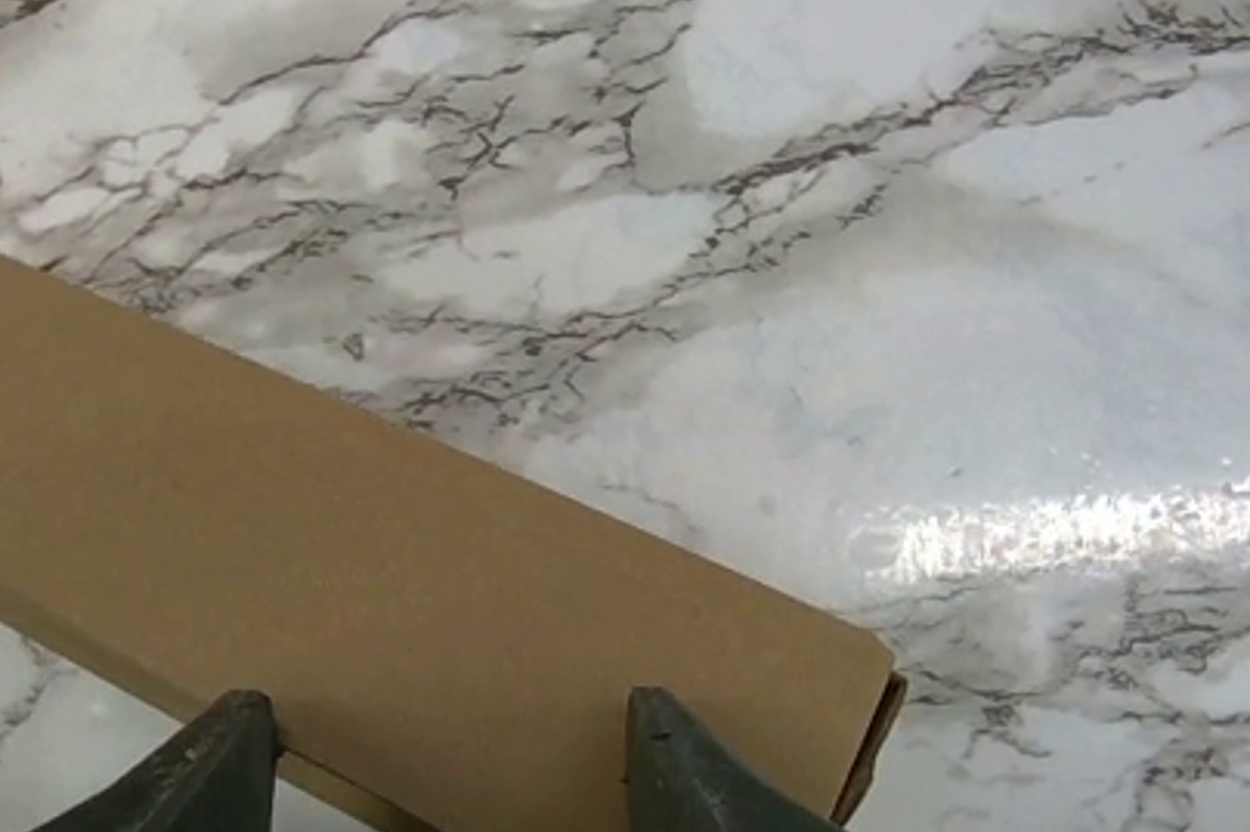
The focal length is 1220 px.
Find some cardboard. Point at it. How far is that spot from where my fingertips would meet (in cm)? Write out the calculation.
Where the fingertips would meet: pixel (447, 724), depth ≈ 14.9 cm
Cardboard: pixel (174, 511), depth ≈ 16.6 cm
Forward = object depth - fingertip depth = 16.6 - 14.9 = 1.7 cm
Right of the fingertips ≈ -3.8 cm
Down from the fingertips ≈ -2.7 cm
Straight-line distance = √(forward² + right² + down²) = √(1.7² + (-3.8)² + (-2.7)²) = 5.0 cm
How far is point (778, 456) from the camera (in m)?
0.255
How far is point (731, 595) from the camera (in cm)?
15.6
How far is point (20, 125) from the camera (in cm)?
30.6
